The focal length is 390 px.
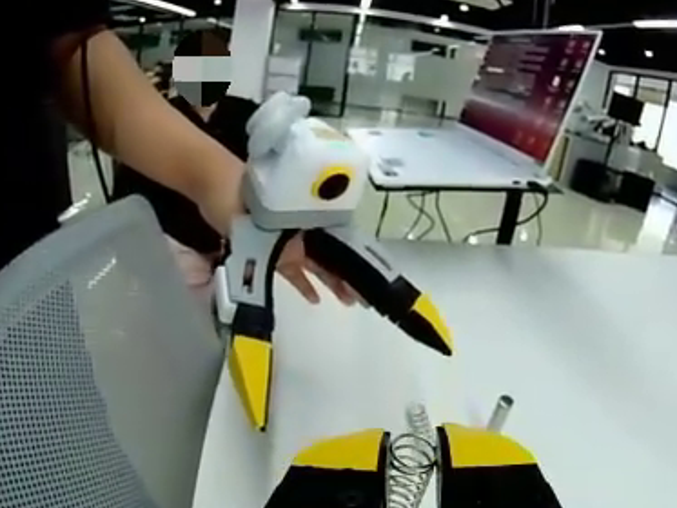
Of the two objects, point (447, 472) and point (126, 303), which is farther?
point (126, 303)

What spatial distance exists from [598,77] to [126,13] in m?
7.687

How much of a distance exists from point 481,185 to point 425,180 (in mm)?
81

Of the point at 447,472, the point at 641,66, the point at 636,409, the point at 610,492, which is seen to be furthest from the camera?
the point at 641,66

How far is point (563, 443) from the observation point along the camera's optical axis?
0.262 meters

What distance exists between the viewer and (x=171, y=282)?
324 mm

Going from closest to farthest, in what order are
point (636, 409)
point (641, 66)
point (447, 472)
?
point (447, 472)
point (636, 409)
point (641, 66)

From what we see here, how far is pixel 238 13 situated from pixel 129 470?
628.3 centimetres

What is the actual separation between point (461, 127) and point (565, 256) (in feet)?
1.106

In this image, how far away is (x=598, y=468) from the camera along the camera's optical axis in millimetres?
230

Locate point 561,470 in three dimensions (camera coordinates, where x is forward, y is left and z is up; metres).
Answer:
(0.236, -0.173, -0.178)

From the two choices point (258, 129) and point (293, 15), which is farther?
point (293, 15)

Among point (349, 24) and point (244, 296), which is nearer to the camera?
point (244, 296)

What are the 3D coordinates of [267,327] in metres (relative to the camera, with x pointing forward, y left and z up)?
(0.208, 0.040, -0.040)

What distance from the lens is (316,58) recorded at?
17.668 ft

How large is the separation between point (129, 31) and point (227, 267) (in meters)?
6.803

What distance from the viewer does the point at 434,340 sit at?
27.2cm

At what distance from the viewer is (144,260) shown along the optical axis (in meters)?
0.293

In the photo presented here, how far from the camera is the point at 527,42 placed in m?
0.545

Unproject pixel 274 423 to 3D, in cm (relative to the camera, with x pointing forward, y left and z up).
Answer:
(29.0, 5.5, -13.7)

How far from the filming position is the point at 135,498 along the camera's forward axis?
0.194 m

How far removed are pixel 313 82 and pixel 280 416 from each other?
591.9 cm

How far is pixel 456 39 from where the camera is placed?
4.941 metres
